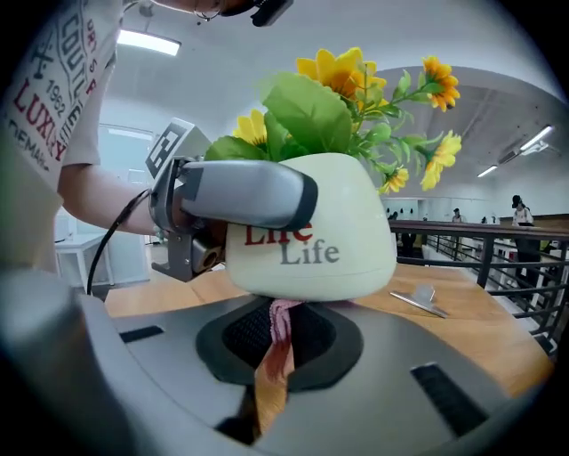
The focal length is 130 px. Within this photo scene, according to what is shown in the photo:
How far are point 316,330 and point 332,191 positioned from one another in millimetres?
66

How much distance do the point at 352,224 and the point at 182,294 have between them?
17.83 inches

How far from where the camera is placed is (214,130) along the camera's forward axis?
2.091 meters

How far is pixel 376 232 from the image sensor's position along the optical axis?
0.202 feet

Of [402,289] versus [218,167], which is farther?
[402,289]

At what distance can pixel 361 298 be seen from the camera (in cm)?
33.2

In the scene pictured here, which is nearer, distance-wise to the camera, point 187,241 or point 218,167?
point 218,167

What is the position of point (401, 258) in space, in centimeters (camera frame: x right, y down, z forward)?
(68.9, 20.2, 63.9)

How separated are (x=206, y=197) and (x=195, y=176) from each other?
0.063 ft

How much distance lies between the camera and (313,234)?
0.063 m

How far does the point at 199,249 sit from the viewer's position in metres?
0.109

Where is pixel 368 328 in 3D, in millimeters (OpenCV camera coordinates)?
(29, 36, 36)

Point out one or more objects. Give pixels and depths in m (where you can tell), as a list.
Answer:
- cream pot [329,240]: 0.061 m
- pink-orange cloth [274,365]

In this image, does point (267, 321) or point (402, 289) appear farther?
point (402, 289)

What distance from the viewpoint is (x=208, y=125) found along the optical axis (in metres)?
1.970

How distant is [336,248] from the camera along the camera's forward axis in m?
0.060

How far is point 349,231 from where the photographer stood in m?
0.060

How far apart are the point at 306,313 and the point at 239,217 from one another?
0.061m
